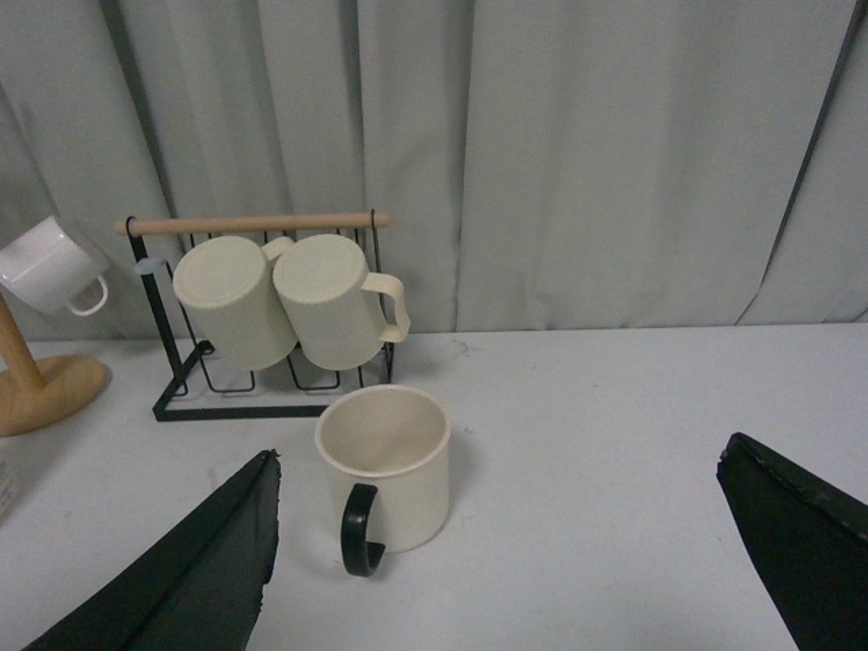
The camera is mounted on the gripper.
Distance from the claw tips to the small white mug at pixel (221, 281) is estimated at 14.6 in.
To line up with the cup at pixel (381, 437), the gripper must shift left.
For the fingertips to be even with the cup at pixel (381, 437), the arm must advance 10.4 in.
